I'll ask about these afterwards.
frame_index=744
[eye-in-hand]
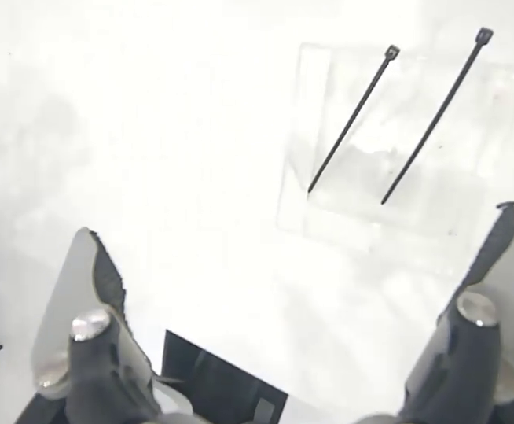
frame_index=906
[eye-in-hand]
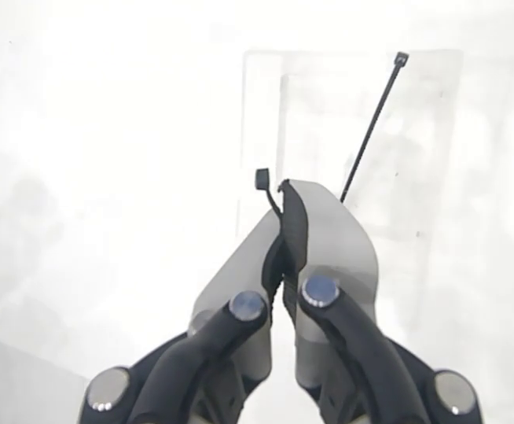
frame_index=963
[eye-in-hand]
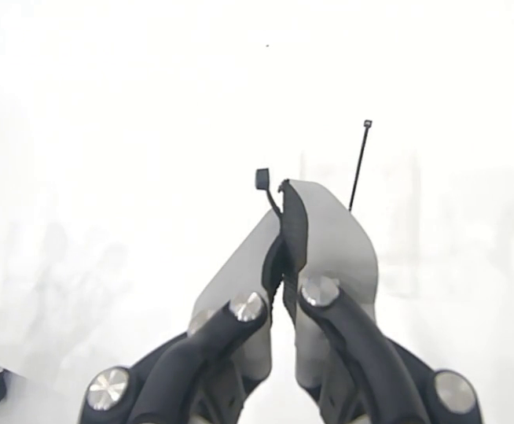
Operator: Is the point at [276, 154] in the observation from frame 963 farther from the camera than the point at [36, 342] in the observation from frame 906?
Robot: no
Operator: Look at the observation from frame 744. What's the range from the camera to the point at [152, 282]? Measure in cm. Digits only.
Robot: 31.2
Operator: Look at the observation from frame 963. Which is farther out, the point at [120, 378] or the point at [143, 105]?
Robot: point at [143, 105]
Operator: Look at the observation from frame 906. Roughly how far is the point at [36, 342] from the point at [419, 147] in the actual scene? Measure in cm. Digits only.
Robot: 36.9
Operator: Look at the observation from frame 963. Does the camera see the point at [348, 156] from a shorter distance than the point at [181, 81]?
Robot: yes
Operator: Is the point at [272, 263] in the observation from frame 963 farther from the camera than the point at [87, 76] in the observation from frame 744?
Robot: no
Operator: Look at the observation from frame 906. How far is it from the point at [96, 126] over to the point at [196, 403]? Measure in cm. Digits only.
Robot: 24.4
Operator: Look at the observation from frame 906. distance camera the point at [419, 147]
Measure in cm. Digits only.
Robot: 17.5
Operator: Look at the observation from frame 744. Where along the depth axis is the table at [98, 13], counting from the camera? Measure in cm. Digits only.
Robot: 25.4
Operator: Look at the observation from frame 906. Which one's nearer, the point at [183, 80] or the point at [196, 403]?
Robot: point at [196, 403]
